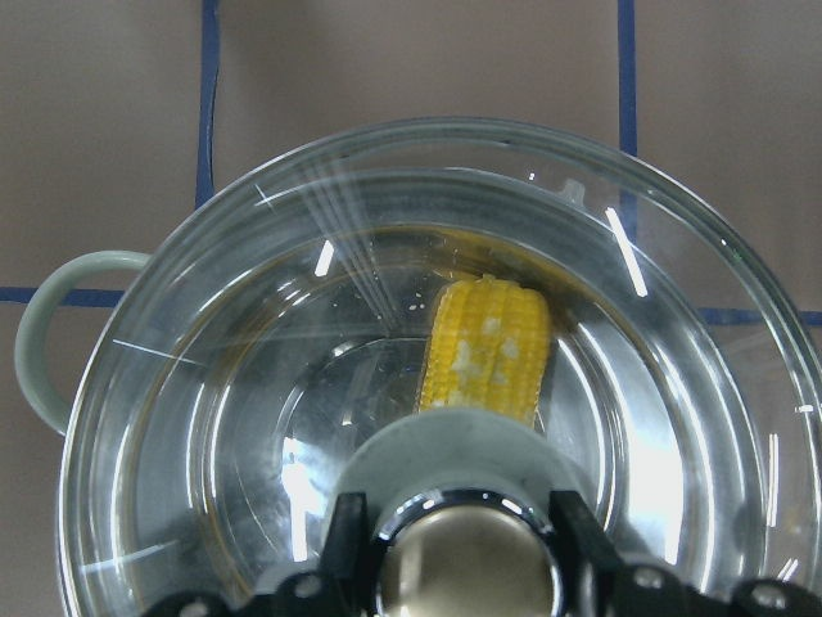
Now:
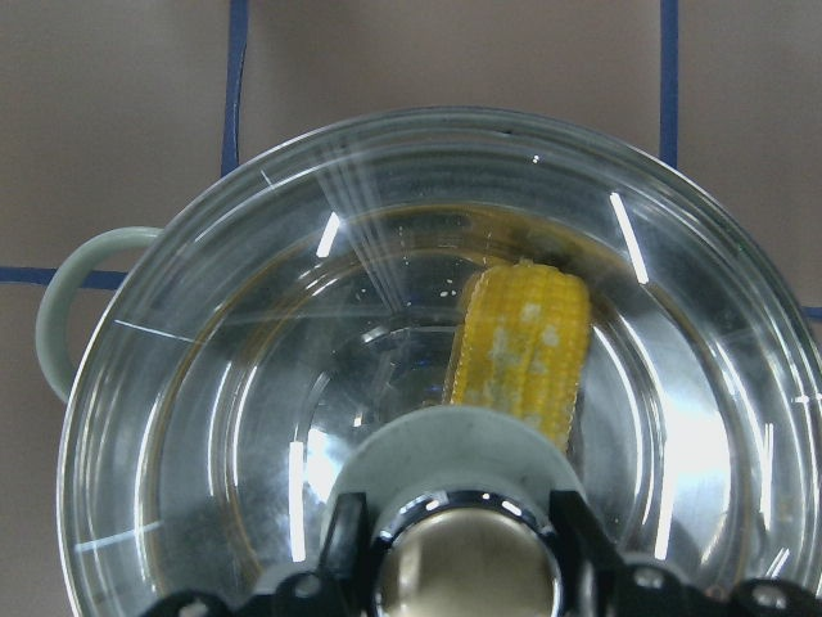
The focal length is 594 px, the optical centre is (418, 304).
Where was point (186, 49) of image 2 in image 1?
[160, 74]
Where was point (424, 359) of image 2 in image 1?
[394, 371]
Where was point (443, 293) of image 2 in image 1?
[412, 307]
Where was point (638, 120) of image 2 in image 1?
[599, 132]
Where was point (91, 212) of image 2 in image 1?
[71, 235]
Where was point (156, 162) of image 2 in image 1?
[133, 185]
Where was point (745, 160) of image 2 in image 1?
[703, 168]
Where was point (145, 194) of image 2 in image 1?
[123, 216]
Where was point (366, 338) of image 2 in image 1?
[336, 352]
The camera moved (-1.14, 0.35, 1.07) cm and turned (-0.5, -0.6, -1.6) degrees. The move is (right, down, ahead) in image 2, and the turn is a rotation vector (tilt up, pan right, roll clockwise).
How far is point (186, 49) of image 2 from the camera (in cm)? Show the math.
Same point in image 1: (160, 74)
Lens distortion: small
Without the rotation = (160, 74) rotated by (0.5, 0.6, 1.6) degrees = (173, 62)
Parallax in x = 173 - 186 = -13 px
Pixels from centre = 173 - 418 = -245 px
Depth = (focal length * move right - pixels from centre * move ahead) / parallax = (594 * (-1.14) - (-245) * 1.07) / (-13) = (-677.16 - (-262.15)) / (-13) = -415.01 / (-13) = 31.9 cm
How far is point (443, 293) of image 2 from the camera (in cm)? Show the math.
Same point in image 1: (412, 307)
Lens distortion: small
Without the rotation = (412, 307) rotated by (0.5, 0.6, 1.6) degrees = (418, 302)
Parallax in x = 418 - 443 = -25 px
Pixels from centre = 418 - 418 = 0 px
Depth = (focal length * move right - pixels from centre * move ahead) / parallax = (594 * (-1.14) - 0 * 1.07) / (-25) = (-677.16 - 0) / (-25) = -677.16 / (-25) = 27.1 cm
